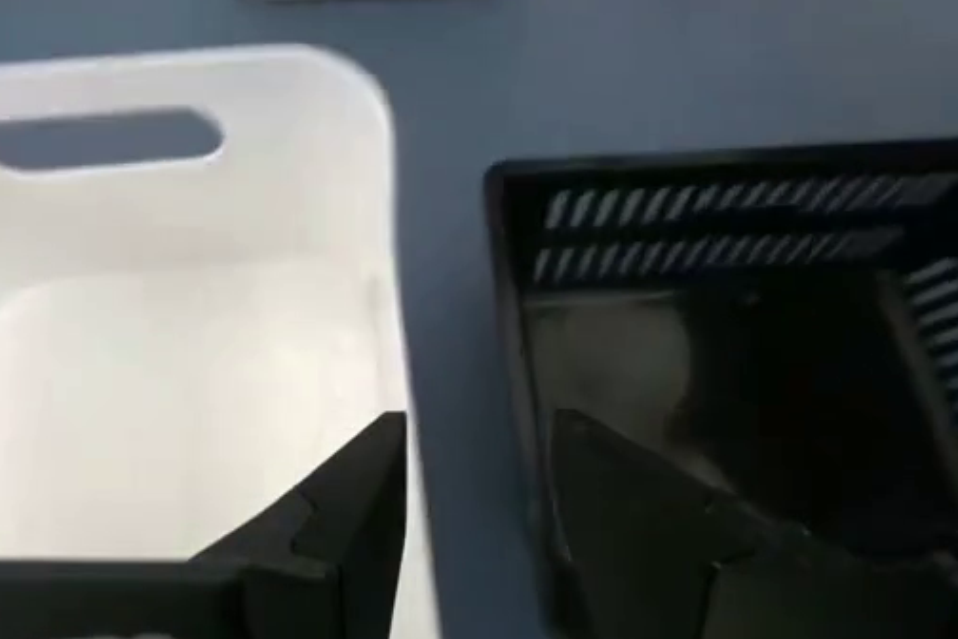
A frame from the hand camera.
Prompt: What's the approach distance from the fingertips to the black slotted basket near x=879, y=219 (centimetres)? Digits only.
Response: 8.5

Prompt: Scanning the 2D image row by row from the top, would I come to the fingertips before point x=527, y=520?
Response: yes

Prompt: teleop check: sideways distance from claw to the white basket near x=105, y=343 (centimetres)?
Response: 10.5 to the left

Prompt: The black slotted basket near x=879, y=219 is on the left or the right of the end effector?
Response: right

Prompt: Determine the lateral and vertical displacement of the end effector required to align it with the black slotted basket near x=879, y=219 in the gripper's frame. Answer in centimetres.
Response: 12.5 to the right; 2.2 up

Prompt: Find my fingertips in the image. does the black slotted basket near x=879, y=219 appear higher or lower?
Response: higher

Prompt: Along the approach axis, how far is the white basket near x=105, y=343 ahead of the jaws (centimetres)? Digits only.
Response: 7.7

